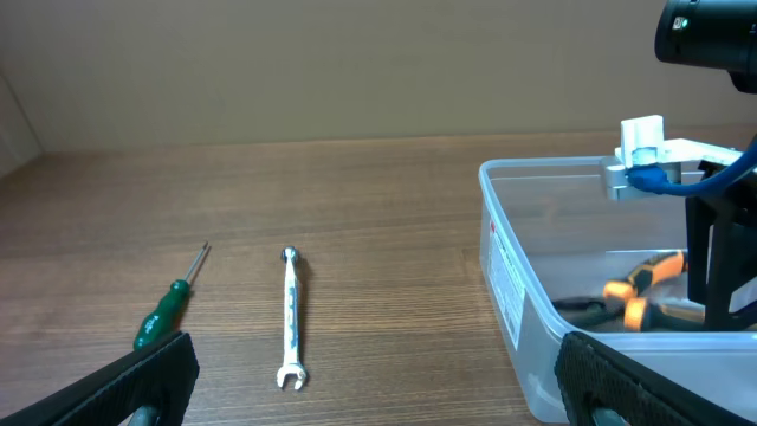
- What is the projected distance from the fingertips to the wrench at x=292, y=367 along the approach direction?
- 4.9 in.
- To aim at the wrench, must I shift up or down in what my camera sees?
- Down.
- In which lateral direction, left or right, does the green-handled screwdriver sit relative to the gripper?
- Left.
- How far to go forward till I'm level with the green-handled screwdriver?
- 6.3 in.
